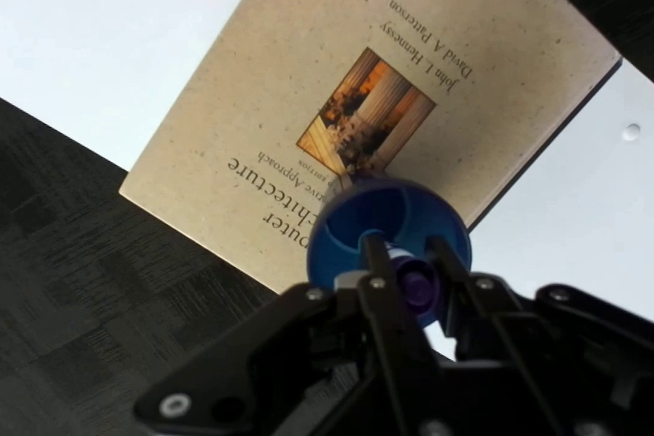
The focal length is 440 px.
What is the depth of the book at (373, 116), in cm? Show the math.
True span ≈ 18.8 cm
Opposite edges: (228, 21), (495, 197)
Span in the image = √((495 − 228)² + (197 − 21)²) = 320 px
Distance = focal length × true span / span in the image = 440 × 18.8 / 320 = 25.9 cm
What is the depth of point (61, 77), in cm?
33.2
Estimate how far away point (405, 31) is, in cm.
24.6
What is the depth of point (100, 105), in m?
0.34
